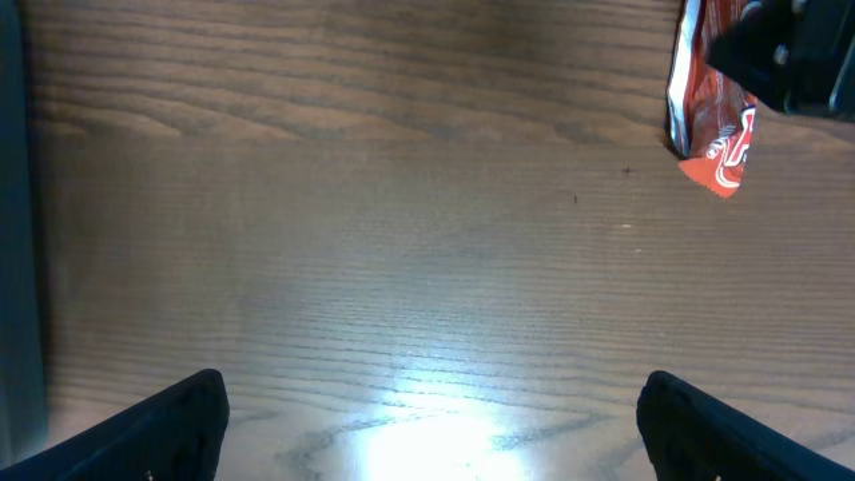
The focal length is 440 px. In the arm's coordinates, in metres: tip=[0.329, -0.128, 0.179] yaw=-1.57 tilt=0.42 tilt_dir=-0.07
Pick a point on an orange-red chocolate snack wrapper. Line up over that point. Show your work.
Orange-red chocolate snack wrapper: pixel (711, 106)
Going straight down, the gripper lands at: (420, 283)
Error right in the picture ≈ 0.185 m
Error up in the picture ≈ 0.116 m
Picture right, in the arm's axes = (cos(yaw), sin(yaw)) = (cos(-1.57), sin(-1.57)) = (0.001, -1.000)
Picture up, in the arm's axes = (-sin(yaw), cos(yaw)) = (1.000, 0.001)
Move = error right · picture right + error up · picture up = 0.185 · (0.001, -1.000) + 0.116 · (1.000, 0.001) = (0.116, -0.185) m
Goal = tip + move = (0.329, -0.128) + (0.116, -0.185) = (0.445, -0.313) m
Distance to move = √(0.116² + (-0.185)²) = 0.218 m
Lined up before the move (within 0.02 m)? 0.218 ≥ 0.02, so no
